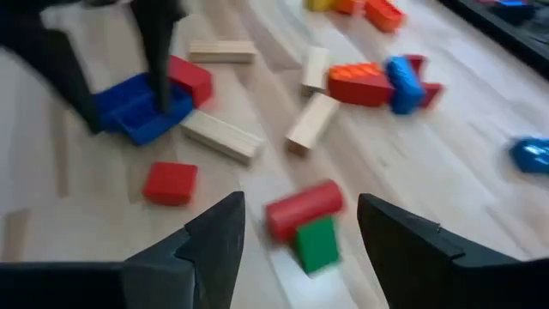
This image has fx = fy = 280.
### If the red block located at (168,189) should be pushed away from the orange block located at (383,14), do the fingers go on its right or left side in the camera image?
right

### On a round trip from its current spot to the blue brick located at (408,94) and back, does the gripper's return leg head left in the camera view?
yes

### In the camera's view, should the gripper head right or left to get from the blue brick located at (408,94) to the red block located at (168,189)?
left

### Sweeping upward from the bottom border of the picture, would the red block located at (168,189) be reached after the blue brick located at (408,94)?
no

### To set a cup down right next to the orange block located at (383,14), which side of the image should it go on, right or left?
right

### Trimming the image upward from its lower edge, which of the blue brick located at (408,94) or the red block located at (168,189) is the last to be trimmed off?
the blue brick

